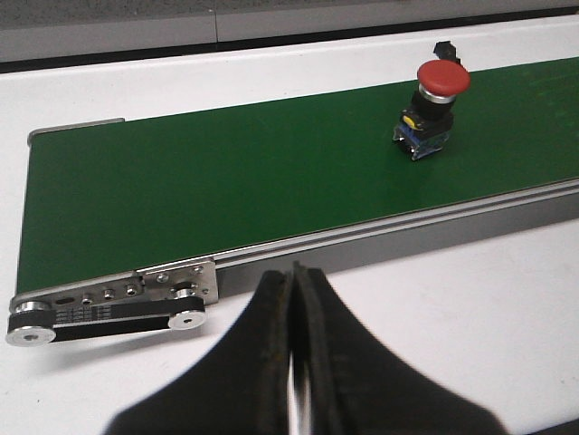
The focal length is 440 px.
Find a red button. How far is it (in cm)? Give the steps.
Location: (443, 77)
Opposite edges: (418, 78), (469, 78)
Size in the image = 469 - 418 = 51 px
True size: about 3.6 cm
Depth = focal length * true size / size in the image = 440 * 3.6 / 51 = 31.1 cm
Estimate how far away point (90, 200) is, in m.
0.340
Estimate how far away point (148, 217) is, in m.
0.334
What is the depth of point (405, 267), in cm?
40.5
